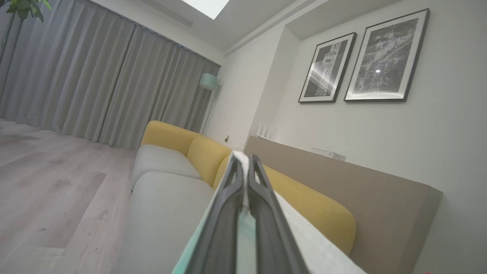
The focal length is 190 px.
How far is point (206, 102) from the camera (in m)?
3.76
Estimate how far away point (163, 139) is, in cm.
264.3
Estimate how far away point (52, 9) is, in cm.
245.1
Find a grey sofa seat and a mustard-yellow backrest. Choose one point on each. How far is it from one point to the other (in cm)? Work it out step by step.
Grey sofa seat: pixel (149, 163), depth: about 167.1 cm
Mustard-yellow backrest: pixel (327, 214), depth: about 78.7 cm
Difference across the image: about 121.4 cm
Depth difference = 167.1 - 78.7 = 88.4 cm
Straight-line distance = sqrt(difference across the image^2 + depth difference^2) = sqrt(121.4^2 + 88.4^2) = 150.2 cm
